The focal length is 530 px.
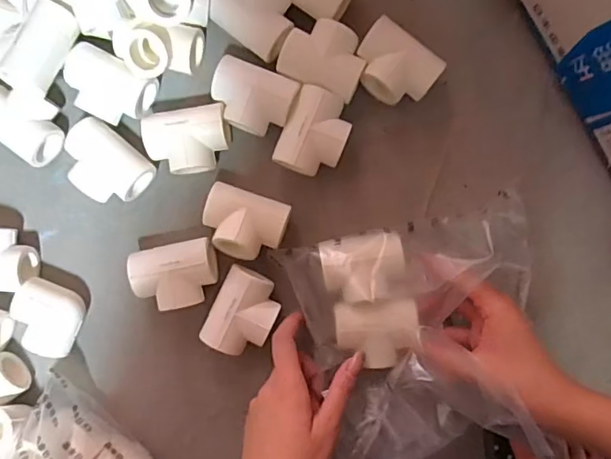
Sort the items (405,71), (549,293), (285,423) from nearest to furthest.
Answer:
(285,423) → (405,71) → (549,293)

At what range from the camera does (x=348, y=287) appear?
405 millimetres

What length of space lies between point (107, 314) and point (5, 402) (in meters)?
0.103

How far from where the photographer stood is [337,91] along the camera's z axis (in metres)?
0.408

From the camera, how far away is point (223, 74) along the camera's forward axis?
0.408 m

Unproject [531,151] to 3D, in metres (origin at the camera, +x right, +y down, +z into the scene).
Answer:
(0.185, -0.064, 0.436)

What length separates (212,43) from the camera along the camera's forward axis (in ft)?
1.442

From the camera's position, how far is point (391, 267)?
15.48 inches

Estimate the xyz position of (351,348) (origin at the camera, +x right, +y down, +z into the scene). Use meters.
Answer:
(0.035, 0.091, 0.405)

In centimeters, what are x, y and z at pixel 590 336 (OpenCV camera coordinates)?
(23.8, 9.0, 44.2)

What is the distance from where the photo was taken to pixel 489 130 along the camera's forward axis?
439 mm

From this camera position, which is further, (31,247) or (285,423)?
(31,247)

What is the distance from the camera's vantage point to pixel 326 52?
1.302 ft

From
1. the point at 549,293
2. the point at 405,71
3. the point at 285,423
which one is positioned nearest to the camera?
the point at 285,423

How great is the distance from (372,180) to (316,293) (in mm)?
105

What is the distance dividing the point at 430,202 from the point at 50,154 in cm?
31.5

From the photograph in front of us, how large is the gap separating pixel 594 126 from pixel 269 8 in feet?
0.881

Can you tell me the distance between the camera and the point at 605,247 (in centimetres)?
43.5

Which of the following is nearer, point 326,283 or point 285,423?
point 285,423

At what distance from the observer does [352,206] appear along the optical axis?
43.4 cm

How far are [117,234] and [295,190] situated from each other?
0.492 feet

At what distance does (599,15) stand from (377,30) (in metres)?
0.150
